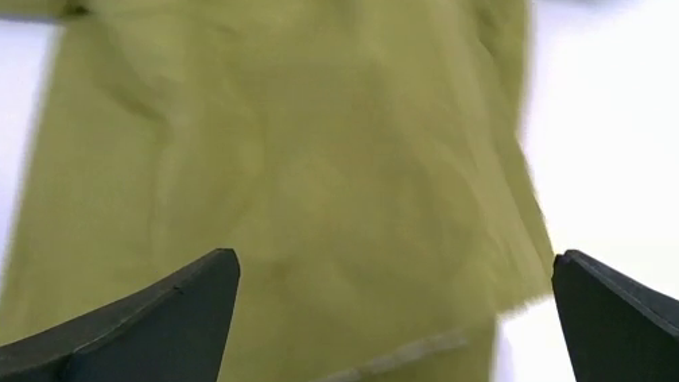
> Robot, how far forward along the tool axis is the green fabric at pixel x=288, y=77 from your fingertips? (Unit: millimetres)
179 mm
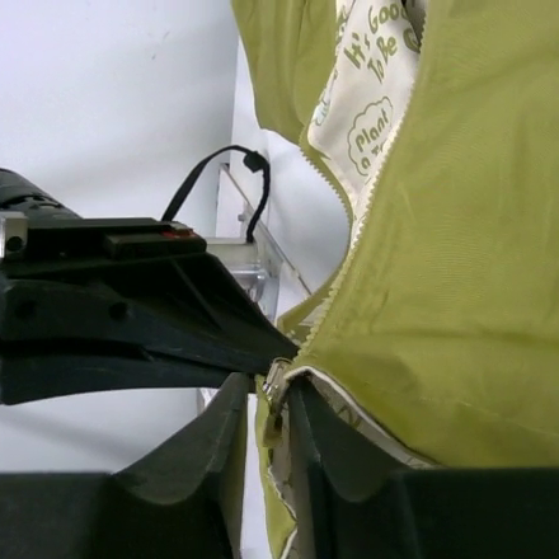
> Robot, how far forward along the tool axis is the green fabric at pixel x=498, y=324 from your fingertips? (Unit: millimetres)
21 mm
